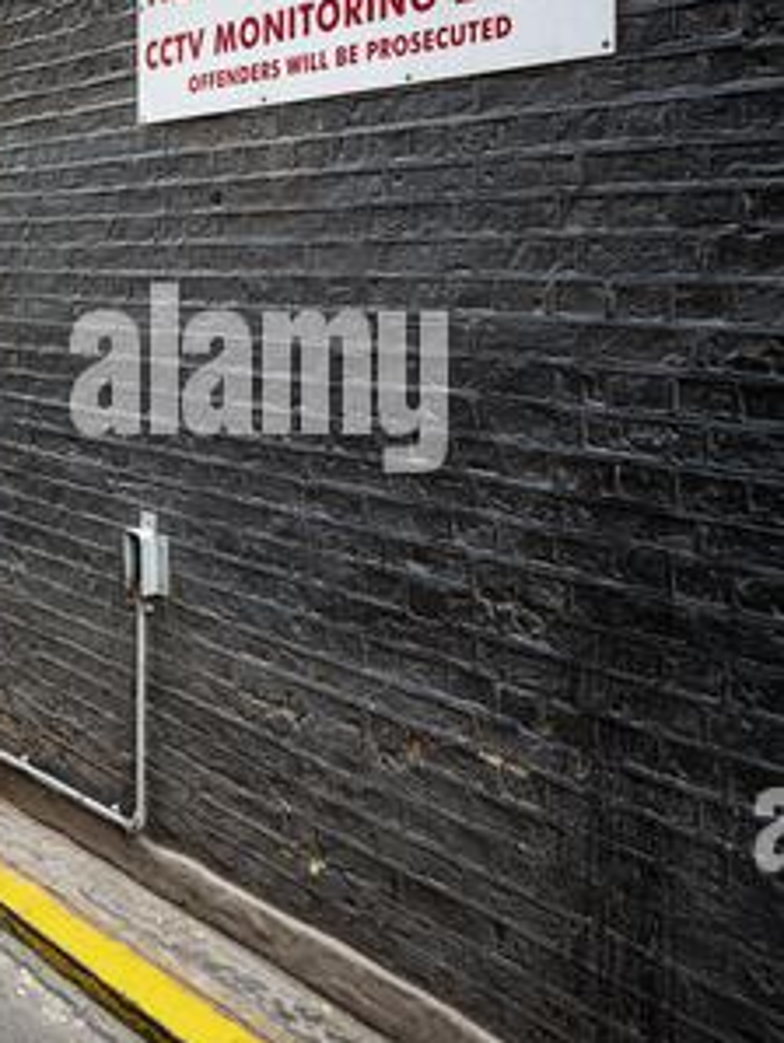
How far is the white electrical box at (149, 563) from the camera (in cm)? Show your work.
Edge pixels: (145, 512), (147, 604)
Actual size ≈ 29.8 cm
Size in pixels = sqrt((147 - 145)^2 + (604 - 512)^2) = 92 px
Focal length ≈ 1520 px
Distance = focal length * actual size / size in pixels = 1520 * 29.8 / 92 = 492.3 cm
